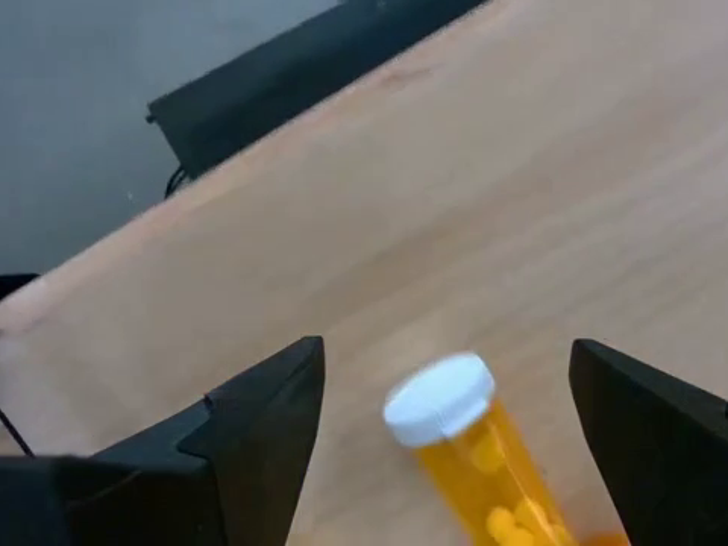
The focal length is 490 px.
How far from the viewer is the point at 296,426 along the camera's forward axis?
3.43 inches

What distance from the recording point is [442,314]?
0.388 feet

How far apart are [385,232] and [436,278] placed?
1.7 cm

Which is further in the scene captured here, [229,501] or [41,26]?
[41,26]

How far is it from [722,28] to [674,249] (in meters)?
0.06

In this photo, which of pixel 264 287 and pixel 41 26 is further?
pixel 41 26

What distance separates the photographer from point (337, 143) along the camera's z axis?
12.2 centimetres

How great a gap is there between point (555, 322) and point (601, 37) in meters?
0.07

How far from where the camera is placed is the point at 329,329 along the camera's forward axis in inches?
4.78

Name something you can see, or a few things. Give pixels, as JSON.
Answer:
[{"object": "white-capped orange bottle", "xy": [449, 408]}]

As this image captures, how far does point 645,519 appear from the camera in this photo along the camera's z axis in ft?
0.24

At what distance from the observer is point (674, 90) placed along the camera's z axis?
11.8cm

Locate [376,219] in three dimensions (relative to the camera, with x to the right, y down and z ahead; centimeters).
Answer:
(0.3, -1.3, 12.0)

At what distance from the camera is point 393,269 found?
12.0cm

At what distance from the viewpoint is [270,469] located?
7.6 centimetres

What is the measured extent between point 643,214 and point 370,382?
8.0 centimetres

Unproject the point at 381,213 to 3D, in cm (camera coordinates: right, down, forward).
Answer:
(0.5, -1.5, 12.0)

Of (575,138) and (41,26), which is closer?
(575,138)
